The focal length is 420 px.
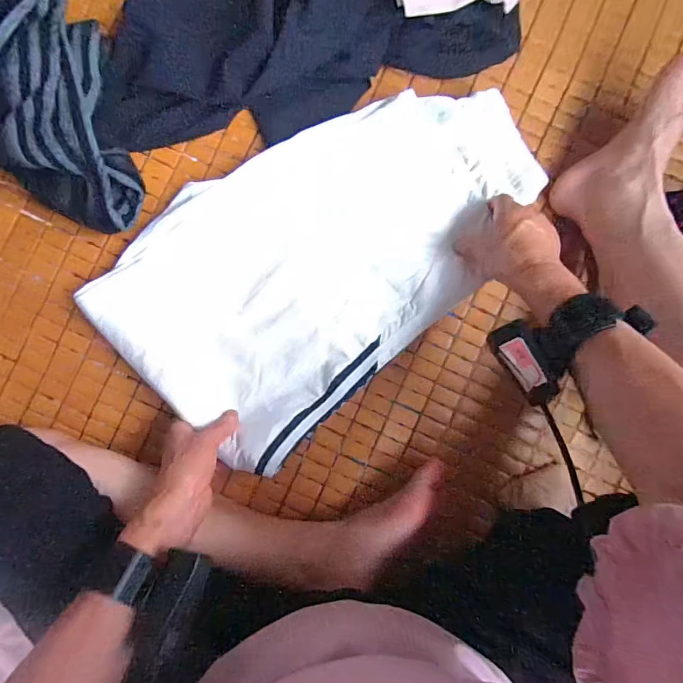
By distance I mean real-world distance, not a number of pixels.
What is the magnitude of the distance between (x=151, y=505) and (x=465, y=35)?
0.583 m

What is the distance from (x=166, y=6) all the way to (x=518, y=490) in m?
0.685

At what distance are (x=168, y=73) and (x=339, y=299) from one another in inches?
12.61

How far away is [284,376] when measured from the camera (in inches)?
18.21

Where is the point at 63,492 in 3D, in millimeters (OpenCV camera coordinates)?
(-277, 150, 401)

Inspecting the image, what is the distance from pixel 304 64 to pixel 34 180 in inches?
12.99

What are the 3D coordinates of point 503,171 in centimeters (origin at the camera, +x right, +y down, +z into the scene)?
(17.8, -18.9, 49.0)

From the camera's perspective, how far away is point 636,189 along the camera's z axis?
1.474 feet

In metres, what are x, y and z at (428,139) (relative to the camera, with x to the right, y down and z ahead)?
(0.096, -0.229, 0.493)

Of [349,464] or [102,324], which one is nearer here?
[102,324]

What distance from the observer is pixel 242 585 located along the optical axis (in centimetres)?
37.0

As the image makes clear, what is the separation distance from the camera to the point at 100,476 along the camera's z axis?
389 millimetres

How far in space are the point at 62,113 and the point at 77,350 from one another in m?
0.249

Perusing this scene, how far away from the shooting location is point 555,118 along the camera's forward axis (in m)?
0.544

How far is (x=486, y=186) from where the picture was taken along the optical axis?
1.615 feet

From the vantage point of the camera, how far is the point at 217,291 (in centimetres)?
46.6

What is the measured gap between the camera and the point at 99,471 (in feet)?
1.282

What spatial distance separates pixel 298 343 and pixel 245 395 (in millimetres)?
81

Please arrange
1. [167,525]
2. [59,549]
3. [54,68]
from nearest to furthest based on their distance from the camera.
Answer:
[167,525]
[59,549]
[54,68]

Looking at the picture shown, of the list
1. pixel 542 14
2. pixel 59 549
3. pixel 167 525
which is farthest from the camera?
pixel 542 14

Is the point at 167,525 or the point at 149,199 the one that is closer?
the point at 167,525

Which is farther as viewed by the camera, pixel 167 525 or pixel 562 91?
pixel 562 91

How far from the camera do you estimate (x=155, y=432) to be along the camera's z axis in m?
0.479
